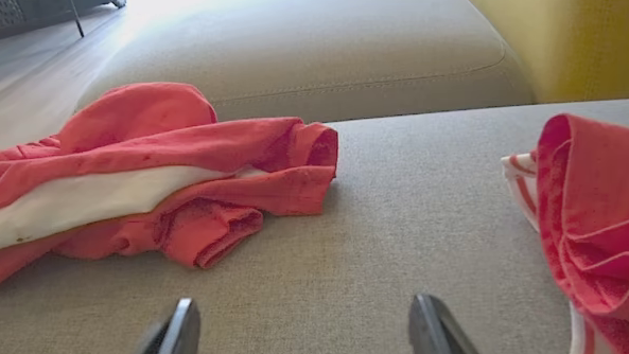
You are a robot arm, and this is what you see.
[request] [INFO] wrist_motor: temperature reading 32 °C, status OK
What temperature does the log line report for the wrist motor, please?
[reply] 32 °C
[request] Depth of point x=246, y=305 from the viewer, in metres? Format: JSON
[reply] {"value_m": 0.230}
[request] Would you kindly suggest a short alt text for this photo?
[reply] Red fabric items on grey upholstery
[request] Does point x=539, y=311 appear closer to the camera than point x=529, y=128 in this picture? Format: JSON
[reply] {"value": true}
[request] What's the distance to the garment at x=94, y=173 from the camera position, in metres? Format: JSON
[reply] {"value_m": 0.254}
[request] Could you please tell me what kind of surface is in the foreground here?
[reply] It is a grey, fabric-covered surface that looks like upholstered furniture.
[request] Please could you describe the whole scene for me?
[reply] Two bundles of red cloth lie on a grey upholstered surface, the left one with a broad white stripe and the right one only partly in view. Behind them are another padded grey piece and something yellow at the upper right, with a pale floor at the upper left. The tips of what look like gripper fingers show at the bottom edge.
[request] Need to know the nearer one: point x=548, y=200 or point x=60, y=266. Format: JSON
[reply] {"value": "point x=548, y=200"}
